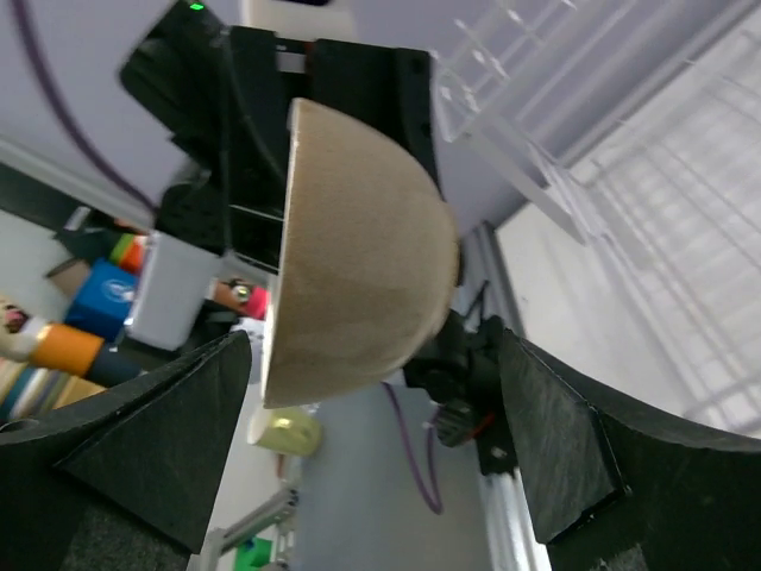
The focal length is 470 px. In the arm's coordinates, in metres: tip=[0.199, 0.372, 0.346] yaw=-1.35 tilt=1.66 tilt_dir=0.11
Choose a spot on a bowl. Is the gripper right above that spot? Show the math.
Bowl: pixel (358, 274)
Spot straight below the gripper: (372, 340)
Offset right in the image ≈ 0.017 m (measured parallel to the ground, though from here the point appears left of the landing spot)
Offset up in the image ≈ 0.003 m
Image right, in the arm's axes = (cos(yaw), sin(yaw)) = (cos(-1.35), sin(-1.35)) = (0.219, -0.976)
Image up, in the arm's axes = (-sin(yaw), cos(yaw)) = (0.976, 0.219)
Move = offset right × image right + offset up × image up = 0.017 × (0.219, -0.976) + 0.003 × (0.976, 0.219) = (0.007, -0.016) m
Goal = tip + move = (0.199, 0.372) + (0.007, -0.016) = (0.206, 0.356) m
Length of the move = √(0.007² + (-0.016)²) = 0.017 m
Lined up (within 0.02 m)? 0.017 < 0.02, so yes
